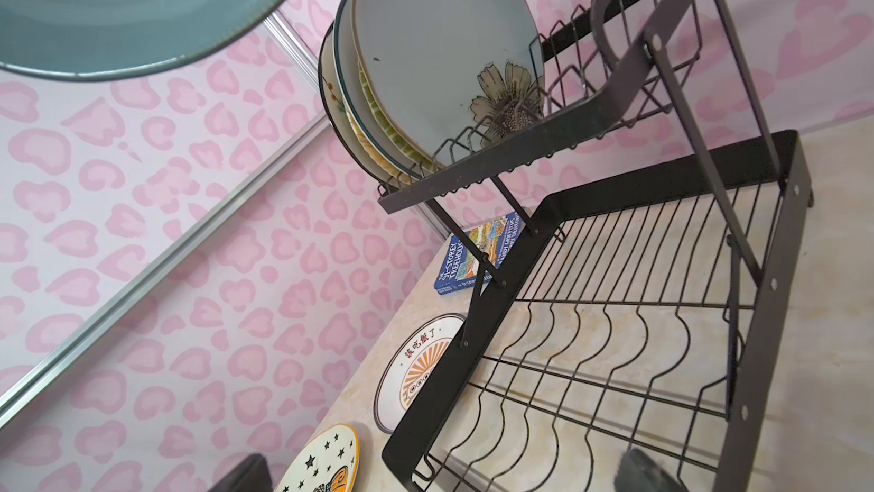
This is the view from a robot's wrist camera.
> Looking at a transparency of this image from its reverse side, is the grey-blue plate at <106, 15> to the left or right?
Right
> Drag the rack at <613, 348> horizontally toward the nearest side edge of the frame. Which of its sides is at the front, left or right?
Right
